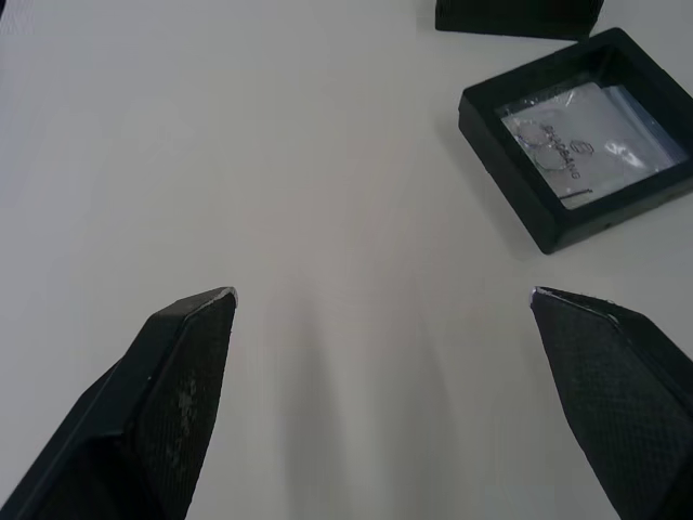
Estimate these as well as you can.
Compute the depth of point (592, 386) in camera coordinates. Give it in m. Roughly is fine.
It's roughly 0.08 metres from the lens.
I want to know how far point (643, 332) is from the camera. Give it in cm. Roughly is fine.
I'd say 7 centimetres.
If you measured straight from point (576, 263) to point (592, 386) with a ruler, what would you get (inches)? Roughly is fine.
Estimated: 3 inches.
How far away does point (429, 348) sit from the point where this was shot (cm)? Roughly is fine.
15 centimetres from the camera.
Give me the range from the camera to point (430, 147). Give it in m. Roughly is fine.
Approximately 0.18 metres.
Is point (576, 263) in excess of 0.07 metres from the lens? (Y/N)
Y
